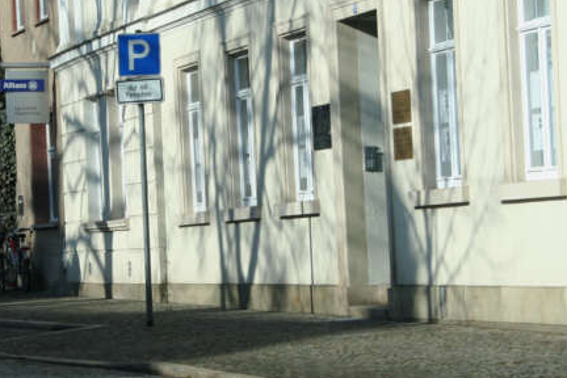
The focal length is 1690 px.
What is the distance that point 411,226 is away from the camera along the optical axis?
1746cm

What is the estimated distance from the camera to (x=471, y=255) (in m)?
16.3

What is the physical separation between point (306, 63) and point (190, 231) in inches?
172

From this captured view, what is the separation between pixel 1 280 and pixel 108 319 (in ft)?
34.9

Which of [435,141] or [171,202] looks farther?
[171,202]

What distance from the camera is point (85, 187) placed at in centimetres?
2766

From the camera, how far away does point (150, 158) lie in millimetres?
24555

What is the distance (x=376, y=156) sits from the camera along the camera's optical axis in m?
18.8

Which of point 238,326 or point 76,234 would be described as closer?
point 238,326

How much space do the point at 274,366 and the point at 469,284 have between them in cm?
329

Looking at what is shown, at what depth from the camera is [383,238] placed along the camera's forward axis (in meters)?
19.0

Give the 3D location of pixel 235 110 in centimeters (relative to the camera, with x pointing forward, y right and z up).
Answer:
(2212, -63, 102)

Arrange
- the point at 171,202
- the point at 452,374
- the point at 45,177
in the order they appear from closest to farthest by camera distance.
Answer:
the point at 452,374 < the point at 171,202 < the point at 45,177

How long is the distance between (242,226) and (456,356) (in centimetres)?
863

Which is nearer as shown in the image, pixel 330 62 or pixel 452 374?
pixel 452 374

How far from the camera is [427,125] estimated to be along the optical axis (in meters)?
17.2

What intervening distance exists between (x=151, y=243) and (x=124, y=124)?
6.27 ft

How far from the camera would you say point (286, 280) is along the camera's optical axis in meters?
20.6

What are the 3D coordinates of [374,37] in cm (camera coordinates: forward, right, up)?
(1911, 102, 170)

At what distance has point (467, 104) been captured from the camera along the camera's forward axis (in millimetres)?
16321

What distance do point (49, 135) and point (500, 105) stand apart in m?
15.8

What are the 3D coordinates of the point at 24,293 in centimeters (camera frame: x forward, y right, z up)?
(3006, -463, -186)

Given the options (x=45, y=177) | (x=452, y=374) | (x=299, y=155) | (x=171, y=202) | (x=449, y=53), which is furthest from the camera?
(x=45, y=177)
